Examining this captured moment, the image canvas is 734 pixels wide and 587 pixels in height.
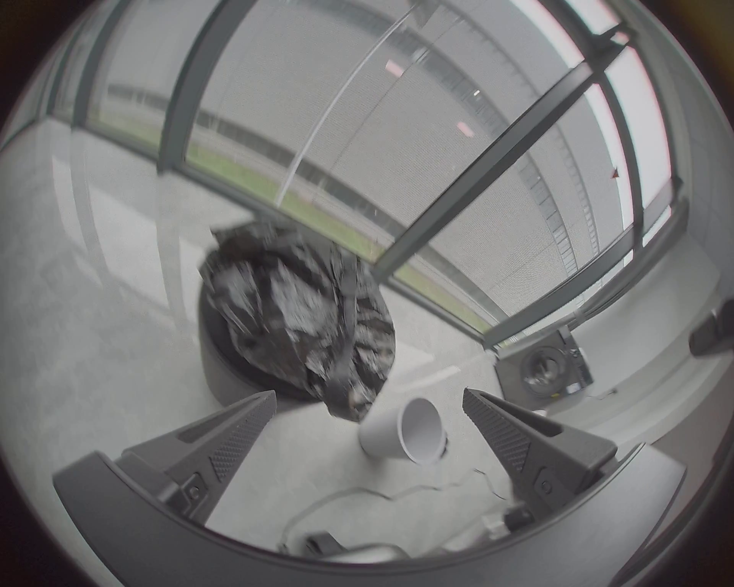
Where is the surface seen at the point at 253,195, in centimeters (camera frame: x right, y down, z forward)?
(-60.3, -52.3, 89.7)

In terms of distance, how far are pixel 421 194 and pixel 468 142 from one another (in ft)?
1.117

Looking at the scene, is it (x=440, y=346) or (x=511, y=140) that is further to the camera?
(x=440, y=346)

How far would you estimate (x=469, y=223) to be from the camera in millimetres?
988

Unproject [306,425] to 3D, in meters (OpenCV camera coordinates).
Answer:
(-0.198, 0.431, 0.560)

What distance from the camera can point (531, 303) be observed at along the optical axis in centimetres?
139.9

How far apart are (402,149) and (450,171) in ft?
0.846

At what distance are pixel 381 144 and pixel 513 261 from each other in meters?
1.100

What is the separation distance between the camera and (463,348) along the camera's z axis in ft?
4.825

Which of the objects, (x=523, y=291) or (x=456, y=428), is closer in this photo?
(x=456, y=428)

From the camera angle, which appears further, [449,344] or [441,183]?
[449,344]

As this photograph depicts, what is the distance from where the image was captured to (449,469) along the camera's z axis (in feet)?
2.475

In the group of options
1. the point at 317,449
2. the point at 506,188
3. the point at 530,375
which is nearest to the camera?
the point at 317,449

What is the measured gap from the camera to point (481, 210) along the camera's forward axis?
929mm

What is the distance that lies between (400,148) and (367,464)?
1301mm

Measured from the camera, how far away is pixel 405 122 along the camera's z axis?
67.1 centimetres

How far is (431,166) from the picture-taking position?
80.7cm

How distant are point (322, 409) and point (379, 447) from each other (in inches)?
9.10

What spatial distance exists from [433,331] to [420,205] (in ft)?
2.682

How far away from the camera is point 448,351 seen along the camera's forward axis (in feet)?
4.262

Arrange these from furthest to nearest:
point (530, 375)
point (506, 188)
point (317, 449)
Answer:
point (530, 375), point (506, 188), point (317, 449)

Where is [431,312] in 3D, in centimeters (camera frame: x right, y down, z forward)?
(47.1, 13.3, 140.5)

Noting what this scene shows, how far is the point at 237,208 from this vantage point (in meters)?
0.854
